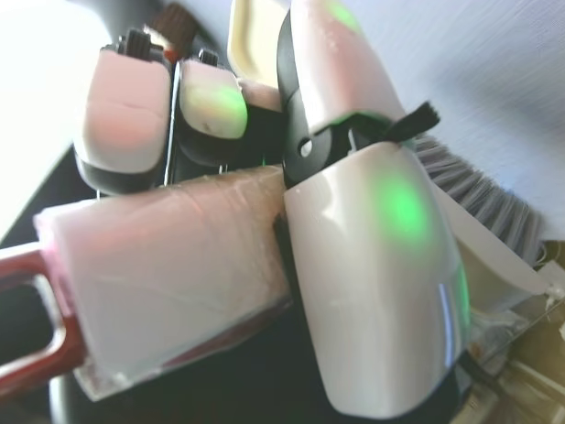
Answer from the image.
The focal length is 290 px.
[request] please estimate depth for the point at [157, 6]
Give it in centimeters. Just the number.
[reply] 44.5
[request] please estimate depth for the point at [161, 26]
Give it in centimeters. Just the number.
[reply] 41.4
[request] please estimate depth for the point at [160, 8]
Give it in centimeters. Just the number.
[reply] 44.6
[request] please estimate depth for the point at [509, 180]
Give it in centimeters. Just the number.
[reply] 25.3
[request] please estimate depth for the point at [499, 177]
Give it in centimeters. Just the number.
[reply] 25.3
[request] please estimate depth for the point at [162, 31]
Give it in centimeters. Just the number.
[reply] 41.4
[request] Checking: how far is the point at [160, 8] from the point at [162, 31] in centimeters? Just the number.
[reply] 6.7
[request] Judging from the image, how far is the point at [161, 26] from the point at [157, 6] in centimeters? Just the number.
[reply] 6.3
